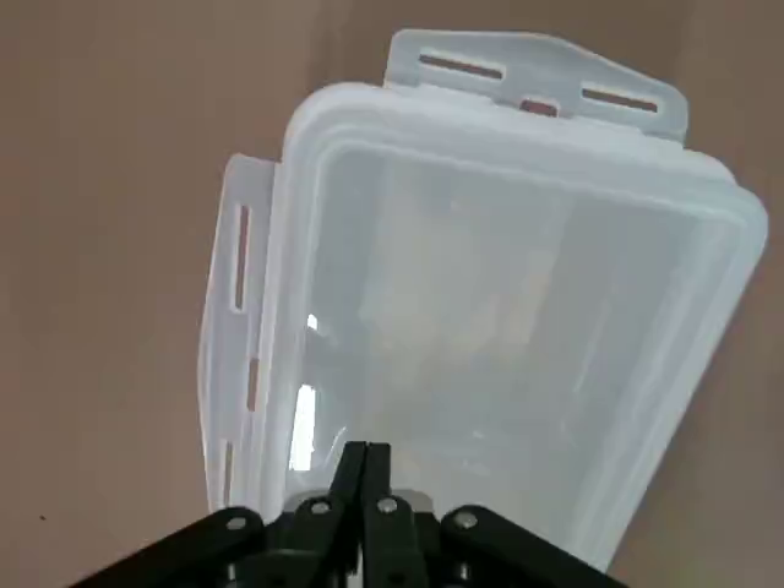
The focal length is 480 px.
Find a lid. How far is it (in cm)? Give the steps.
Position in the image: (502, 290)
Edge pixels: (215, 249), (725, 324)
Size in pixels = √((725 − 215)² + (324 − 249)²) = 515 px
Physical size ≈ 27.9 cm
Distance from the camera = focal length × physical size / size in pixels = 480 × 27.9 / 515 = 26.0 cm
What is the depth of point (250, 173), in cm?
25.6
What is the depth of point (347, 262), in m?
0.243
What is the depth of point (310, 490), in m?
0.248
